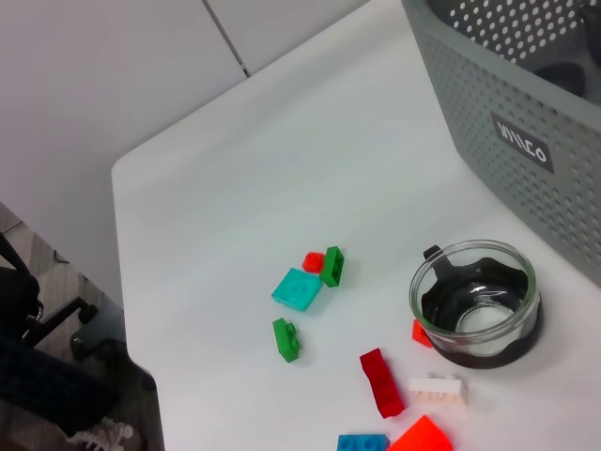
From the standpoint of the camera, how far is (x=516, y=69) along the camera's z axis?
0.29m

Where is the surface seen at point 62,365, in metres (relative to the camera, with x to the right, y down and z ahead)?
(-0.617, 0.344, 1.452)

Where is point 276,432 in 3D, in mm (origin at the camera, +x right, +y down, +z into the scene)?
(-20, 139, 390)

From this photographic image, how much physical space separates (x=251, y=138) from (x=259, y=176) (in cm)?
8.5

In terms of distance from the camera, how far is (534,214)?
1.236ft

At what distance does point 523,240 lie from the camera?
0.41m

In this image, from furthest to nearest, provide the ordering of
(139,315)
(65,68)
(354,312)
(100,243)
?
(100,243)
(65,68)
(139,315)
(354,312)

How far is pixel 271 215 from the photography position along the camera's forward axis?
0.56 meters

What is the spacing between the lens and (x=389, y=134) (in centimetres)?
56.3

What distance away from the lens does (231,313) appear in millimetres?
493

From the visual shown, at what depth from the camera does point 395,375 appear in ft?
1.24

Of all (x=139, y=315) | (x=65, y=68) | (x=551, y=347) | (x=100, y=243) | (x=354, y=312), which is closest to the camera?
(x=551, y=347)

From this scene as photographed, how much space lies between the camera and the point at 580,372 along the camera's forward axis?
32.7cm

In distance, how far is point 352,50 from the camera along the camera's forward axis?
721 millimetres

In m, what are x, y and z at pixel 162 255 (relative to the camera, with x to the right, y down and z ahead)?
(-0.151, 0.027, 0.600)

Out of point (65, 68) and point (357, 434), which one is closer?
point (357, 434)

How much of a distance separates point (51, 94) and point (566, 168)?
25.68 inches

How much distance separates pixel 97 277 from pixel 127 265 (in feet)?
1.10

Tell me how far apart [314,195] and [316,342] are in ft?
0.56

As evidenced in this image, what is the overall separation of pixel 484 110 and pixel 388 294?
151 mm

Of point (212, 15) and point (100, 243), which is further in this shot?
point (100, 243)

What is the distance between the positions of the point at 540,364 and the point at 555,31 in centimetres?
30.1

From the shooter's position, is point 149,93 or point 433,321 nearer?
point 433,321
